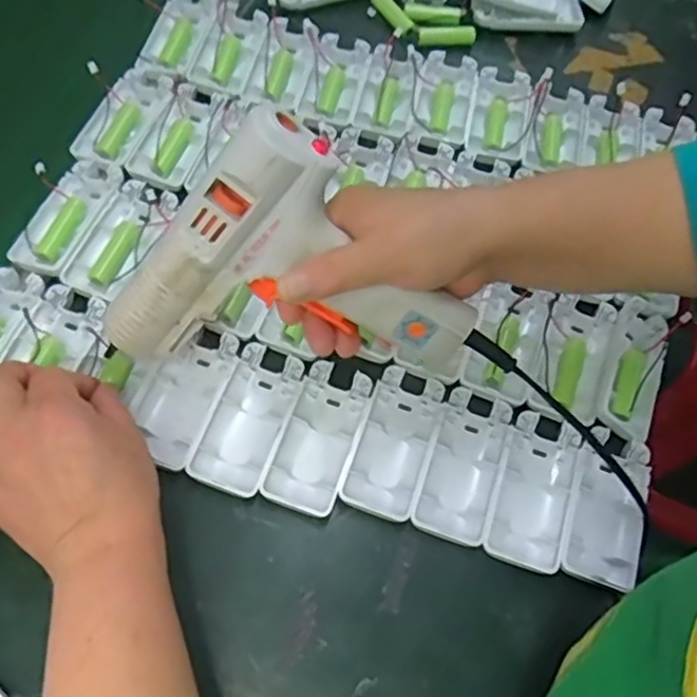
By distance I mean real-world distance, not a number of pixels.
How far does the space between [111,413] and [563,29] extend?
1.712 ft

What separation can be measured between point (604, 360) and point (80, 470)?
1.072 ft

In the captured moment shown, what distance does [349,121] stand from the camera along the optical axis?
549 mm

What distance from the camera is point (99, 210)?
492 millimetres

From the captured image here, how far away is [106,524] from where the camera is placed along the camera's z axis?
0.338 m

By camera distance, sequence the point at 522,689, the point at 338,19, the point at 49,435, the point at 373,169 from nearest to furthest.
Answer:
the point at 49,435 → the point at 522,689 → the point at 373,169 → the point at 338,19

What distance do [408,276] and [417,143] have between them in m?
0.231

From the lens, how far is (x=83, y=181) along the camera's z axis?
509mm

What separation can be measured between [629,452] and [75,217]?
0.409 meters

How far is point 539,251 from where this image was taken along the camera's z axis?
1.185 ft

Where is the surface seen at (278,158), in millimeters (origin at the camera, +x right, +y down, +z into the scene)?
(-33, -89, 326)

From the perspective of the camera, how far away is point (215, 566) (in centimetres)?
40.5

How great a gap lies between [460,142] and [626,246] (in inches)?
8.85

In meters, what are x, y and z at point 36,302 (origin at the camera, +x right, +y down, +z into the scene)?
(-0.206, -0.030, 0.457)

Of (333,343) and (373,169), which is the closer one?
(333,343)

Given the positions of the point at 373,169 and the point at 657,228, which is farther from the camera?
the point at 373,169

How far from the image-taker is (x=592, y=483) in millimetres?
435

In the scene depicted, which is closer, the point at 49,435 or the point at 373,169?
the point at 49,435

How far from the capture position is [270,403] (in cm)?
44.6

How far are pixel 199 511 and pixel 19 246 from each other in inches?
8.93

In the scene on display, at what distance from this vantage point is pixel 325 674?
38.4cm

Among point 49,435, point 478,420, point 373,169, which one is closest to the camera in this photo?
point 49,435

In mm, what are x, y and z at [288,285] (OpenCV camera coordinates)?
(-30, -32, 348)
